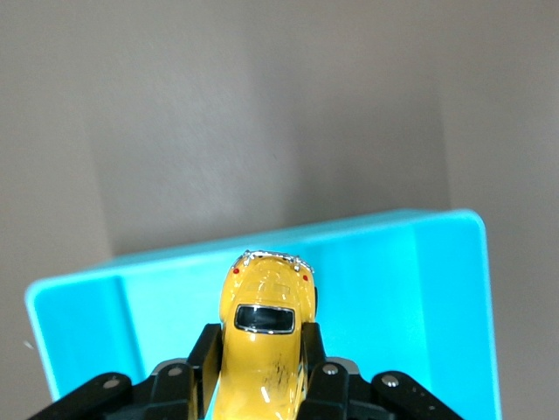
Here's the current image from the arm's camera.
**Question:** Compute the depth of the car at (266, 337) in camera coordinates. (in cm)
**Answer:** The camera is 14.1 centimetres from the car at (266, 337).

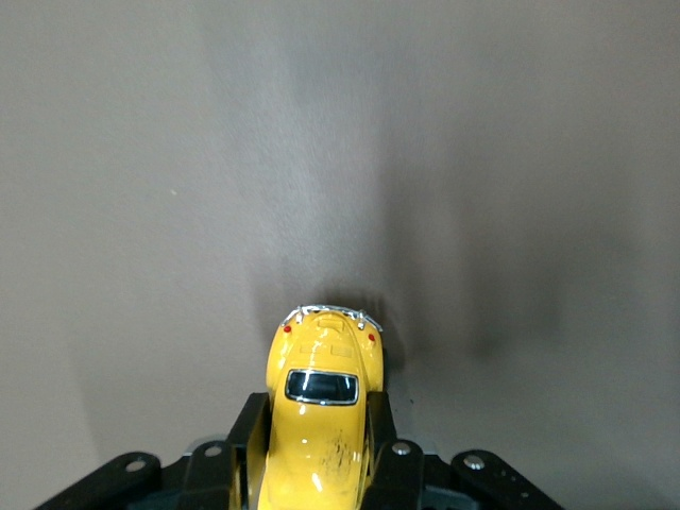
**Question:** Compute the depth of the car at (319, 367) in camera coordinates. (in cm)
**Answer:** The camera is 14.6 centimetres from the car at (319, 367).

